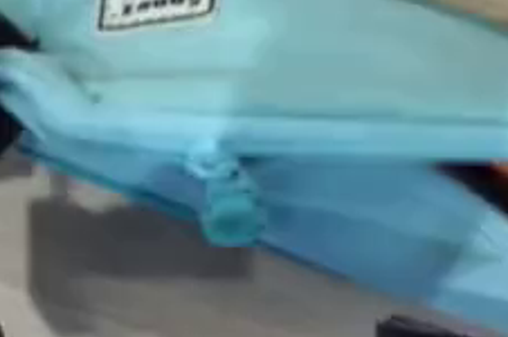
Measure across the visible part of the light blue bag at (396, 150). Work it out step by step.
Real size ≈ 7.5 cm
Edges: (357, 283), (439, 7)
Size in the image = √((439 - 357)² + (283 - 7)²) = 288 px
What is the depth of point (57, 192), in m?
0.297
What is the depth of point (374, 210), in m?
0.204
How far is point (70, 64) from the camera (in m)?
0.207
